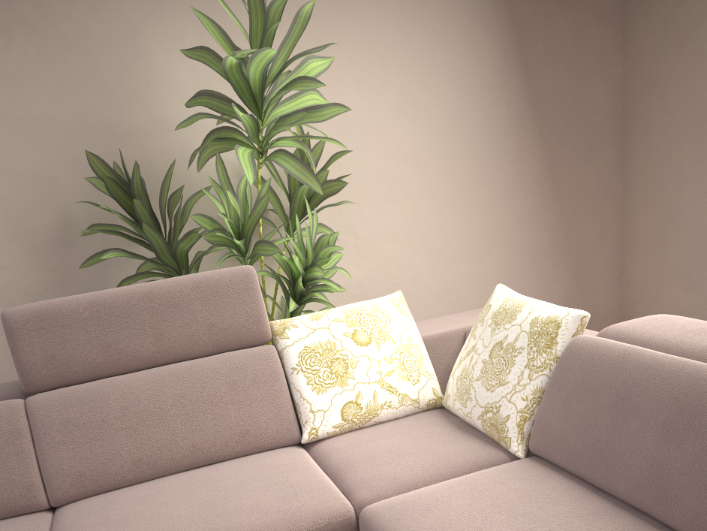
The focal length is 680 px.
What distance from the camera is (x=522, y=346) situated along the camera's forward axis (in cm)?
195

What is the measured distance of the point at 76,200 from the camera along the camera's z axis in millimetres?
2972

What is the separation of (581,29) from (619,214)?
91 centimetres

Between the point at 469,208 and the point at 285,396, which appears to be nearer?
the point at 285,396

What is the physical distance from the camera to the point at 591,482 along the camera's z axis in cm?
157

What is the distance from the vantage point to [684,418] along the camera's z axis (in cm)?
138

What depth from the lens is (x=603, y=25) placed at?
3720 mm

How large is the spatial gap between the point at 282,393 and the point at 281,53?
3.85 ft

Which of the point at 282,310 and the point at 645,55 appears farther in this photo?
the point at 645,55

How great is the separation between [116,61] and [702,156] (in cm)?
256

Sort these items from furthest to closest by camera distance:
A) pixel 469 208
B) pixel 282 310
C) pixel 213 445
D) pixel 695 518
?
pixel 469 208
pixel 282 310
pixel 213 445
pixel 695 518

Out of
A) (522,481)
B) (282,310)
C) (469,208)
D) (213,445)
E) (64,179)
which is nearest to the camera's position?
(522,481)

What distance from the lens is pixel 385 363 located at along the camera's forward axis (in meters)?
2.26

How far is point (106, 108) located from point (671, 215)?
8.65ft

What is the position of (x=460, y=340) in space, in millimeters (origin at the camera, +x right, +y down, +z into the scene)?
(398, 273, 2549)

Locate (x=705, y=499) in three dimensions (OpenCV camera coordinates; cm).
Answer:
(69, 45, 126)

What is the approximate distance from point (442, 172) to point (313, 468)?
1.93 meters

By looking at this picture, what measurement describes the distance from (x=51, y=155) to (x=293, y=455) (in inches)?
65.4

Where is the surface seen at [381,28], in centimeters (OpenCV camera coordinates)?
(13, -100, 335)

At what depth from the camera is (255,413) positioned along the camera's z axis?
2.14m

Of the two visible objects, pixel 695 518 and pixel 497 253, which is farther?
pixel 497 253

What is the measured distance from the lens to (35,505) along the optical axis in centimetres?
191

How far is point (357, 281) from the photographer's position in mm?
3390
